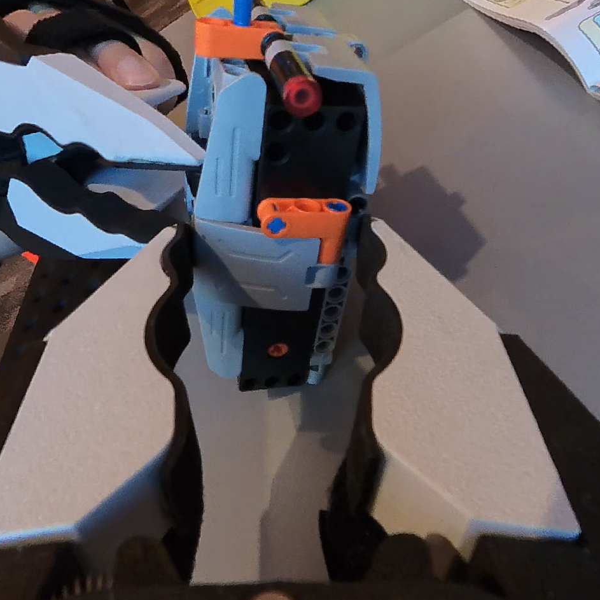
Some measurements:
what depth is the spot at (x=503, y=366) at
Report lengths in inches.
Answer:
3.5
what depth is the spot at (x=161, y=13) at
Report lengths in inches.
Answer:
148.1
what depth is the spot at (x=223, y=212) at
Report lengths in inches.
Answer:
5.1
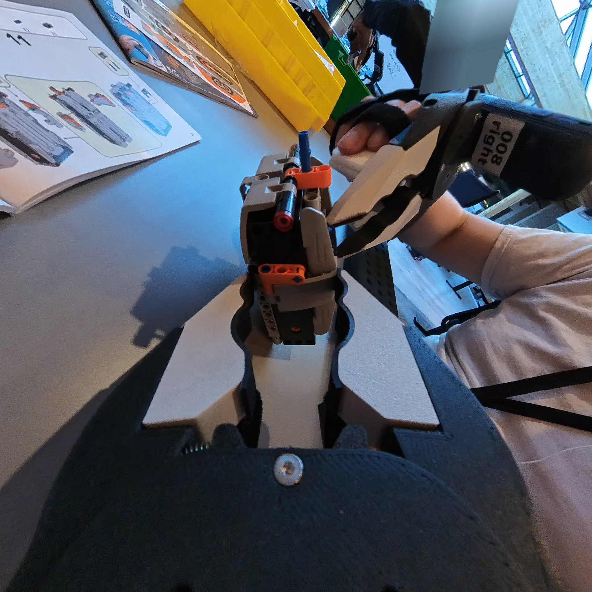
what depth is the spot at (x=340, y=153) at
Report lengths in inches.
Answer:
7.5
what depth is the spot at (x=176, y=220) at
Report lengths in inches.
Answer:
7.2
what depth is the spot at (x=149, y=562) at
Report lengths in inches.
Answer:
1.6
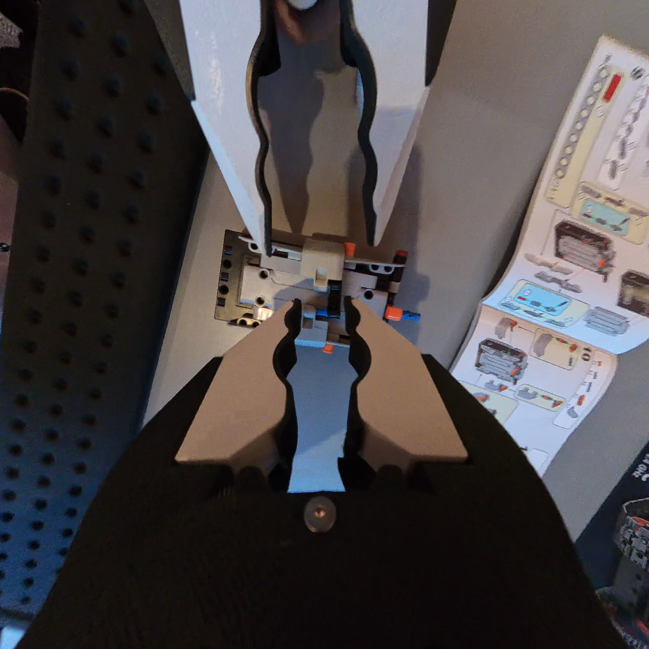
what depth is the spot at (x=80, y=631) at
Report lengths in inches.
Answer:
1.5
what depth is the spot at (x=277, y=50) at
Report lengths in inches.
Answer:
5.8
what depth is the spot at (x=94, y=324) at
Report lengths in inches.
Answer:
7.3
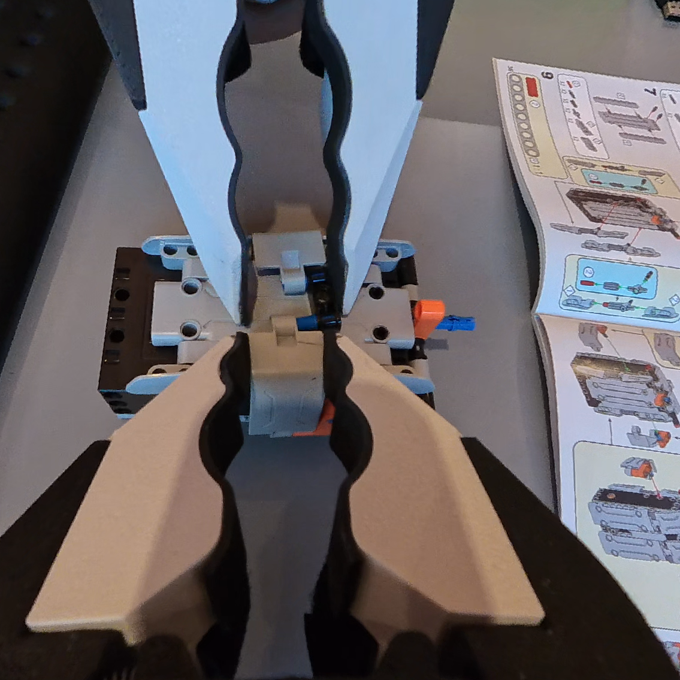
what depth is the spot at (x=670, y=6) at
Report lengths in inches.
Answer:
14.6
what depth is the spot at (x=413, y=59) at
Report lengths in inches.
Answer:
5.3
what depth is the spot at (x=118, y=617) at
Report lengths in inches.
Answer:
2.3
